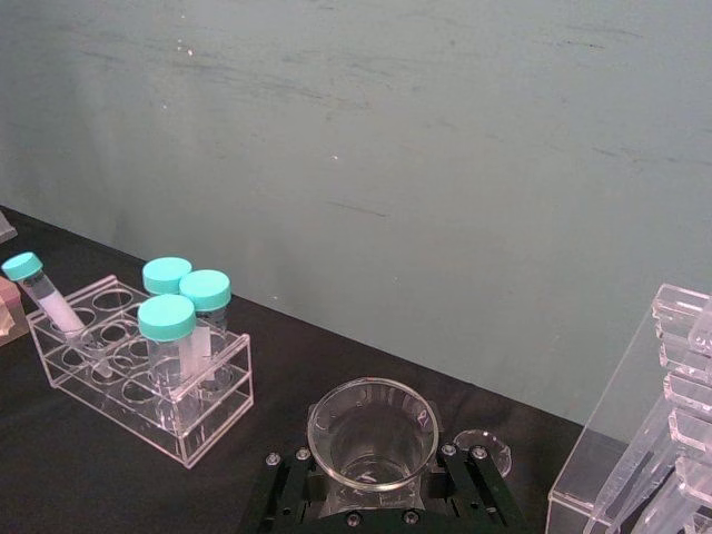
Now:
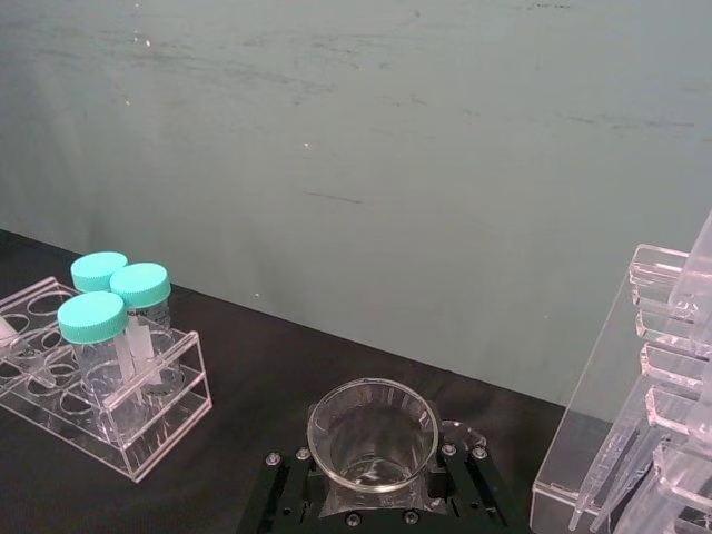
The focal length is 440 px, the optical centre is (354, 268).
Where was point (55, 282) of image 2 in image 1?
[115, 280]
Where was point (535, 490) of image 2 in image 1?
[551, 498]
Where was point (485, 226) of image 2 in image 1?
[504, 246]
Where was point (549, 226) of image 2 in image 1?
[566, 250]
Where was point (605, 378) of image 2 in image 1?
[624, 400]
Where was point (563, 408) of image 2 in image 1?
[580, 426]
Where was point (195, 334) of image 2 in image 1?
[246, 337]
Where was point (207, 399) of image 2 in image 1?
[249, 397]
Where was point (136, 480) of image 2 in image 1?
[188, 465]
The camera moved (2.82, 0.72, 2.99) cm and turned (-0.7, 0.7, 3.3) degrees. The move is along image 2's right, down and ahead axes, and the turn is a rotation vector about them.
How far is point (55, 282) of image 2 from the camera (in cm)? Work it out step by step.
Match in image 1: (115, 280)
Lens distortion: small
Without the rotation = (115, 280) rotated by (0.7, -0.7, -3.3) degrees = (109, 289)
Disparity in x = 109 - 55 = 54 px
Pixels from centre = 109 - 354 = -245 px
Depth = (focal length * move right - pixels from centre * move ahead) / disparity = (440 * 2.82 - (-245) * 2.99) / 54 = (1240.8 - (-732.55)) / 54 = 1973.35 / 54 = 36.5 cm
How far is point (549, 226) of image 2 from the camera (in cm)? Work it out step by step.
Match in image 1: (566, 250)
Lens distortion: small
Without the rotation = (566, 250) rotated by (0.7, -0.7, -3.3) degrees = (558, 233)
Disparity in x = 558 - 549 = 9 px, too small to triangulate
Depth ~ 64.8 cm
